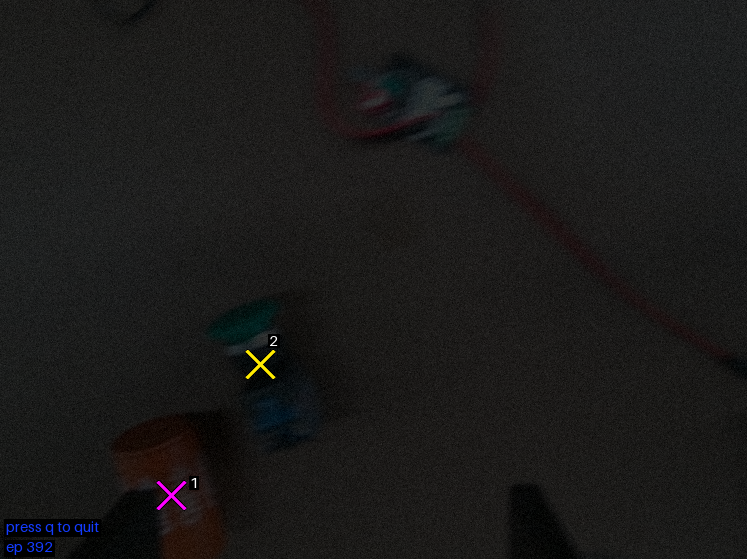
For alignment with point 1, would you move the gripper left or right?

left

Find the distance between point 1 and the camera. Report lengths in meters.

0.321 m

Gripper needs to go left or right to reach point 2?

left

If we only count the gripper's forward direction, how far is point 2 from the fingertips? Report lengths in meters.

0.147 m

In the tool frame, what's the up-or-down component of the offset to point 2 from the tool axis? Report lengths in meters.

0.003 m up

